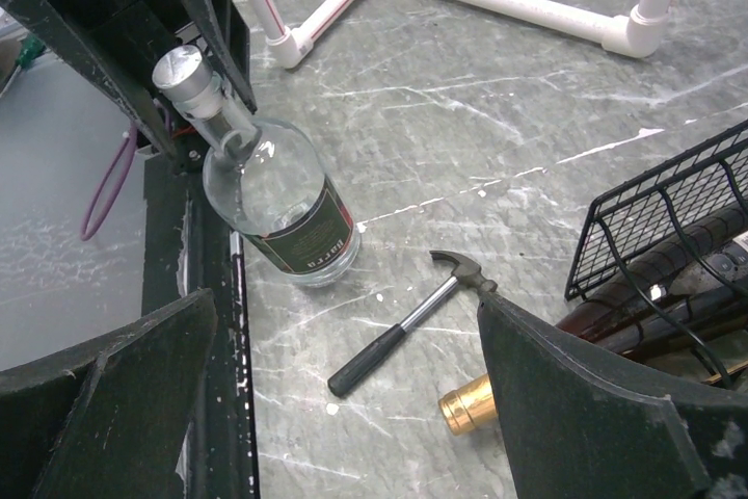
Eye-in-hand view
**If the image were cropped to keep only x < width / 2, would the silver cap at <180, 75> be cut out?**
No

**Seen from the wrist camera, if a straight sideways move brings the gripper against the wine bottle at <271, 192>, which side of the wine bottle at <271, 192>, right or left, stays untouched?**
Left

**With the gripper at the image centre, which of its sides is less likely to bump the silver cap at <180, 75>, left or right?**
Right

